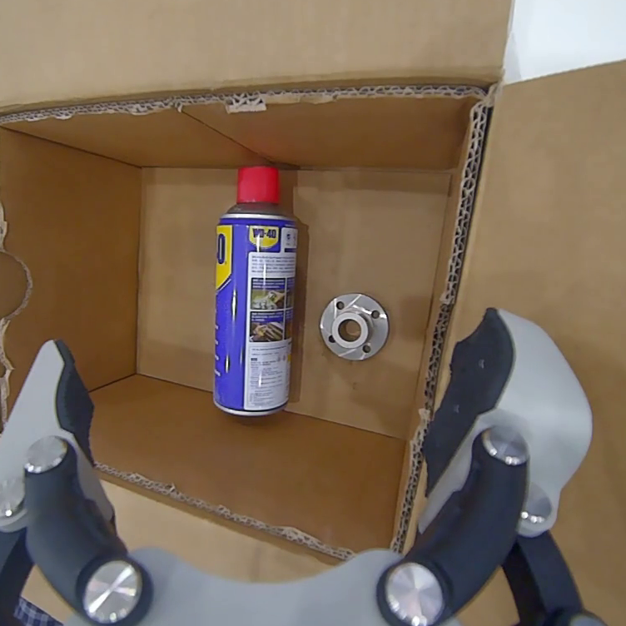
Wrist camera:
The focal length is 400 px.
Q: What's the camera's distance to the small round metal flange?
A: 335 millimetres
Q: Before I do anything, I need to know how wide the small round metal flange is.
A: 59 millimetres
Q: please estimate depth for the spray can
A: 304 millimetres
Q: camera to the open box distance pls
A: 334 millimetres
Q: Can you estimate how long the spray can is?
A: 194 millimetres
